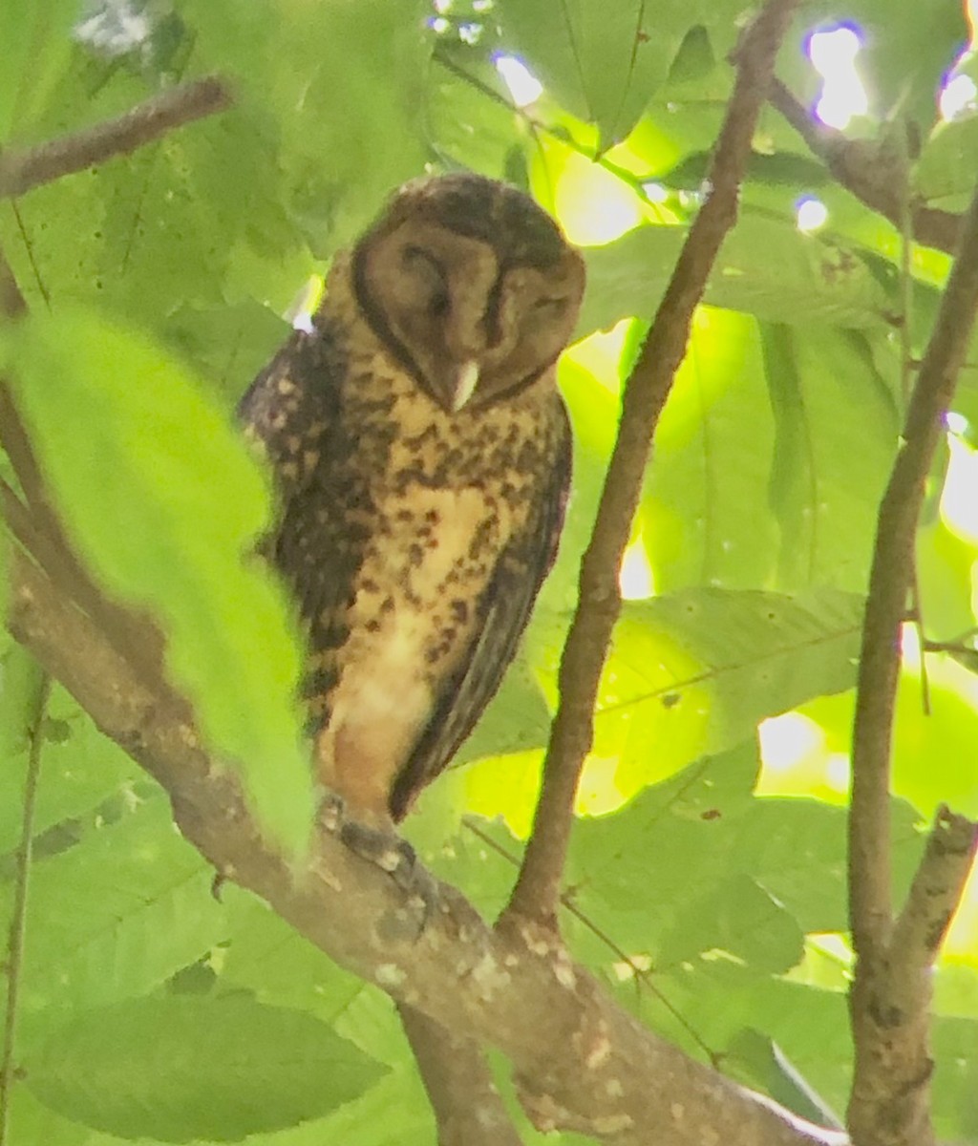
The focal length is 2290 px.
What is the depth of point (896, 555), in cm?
87.2
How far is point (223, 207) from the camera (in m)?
0.895
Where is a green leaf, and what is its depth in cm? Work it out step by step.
Location: (738, 275)
Endpoints: (587, 273), (879, 282)
Span in pixels = √((879 - 587)² + (282 - 273)²) = 292 px
True span ≈ 11.9 cm
Distance from the camera = focal length · true span / span in pixels = 2290 · 11.9 / 292 = 93.3 cm
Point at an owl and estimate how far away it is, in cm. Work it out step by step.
Location: (418, 477)
Endpoints: (368, 825), (464, 174)
Span in pixels = √((464 - 368)² + (825 - 174)²) = 658 px
True span ≈ 31.5 cm
Distance from the camera = focal length · true span / span in pixels = 2290 · 31.5 / 658 = 109.6 cm
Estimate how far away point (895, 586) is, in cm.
87.6
